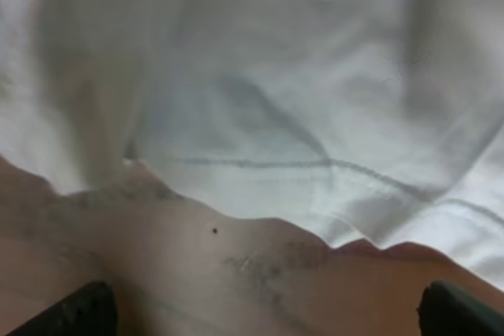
In image terms, is the white cloth at (390, 81) left of the end effector? No.
vertical distance from gripper axis to the white cloth at (390, 81) (end-effector frame)? 34 millimetres up.
So how far away from us is the white cloth at (390, 81) in this picture? 132 millimetres.
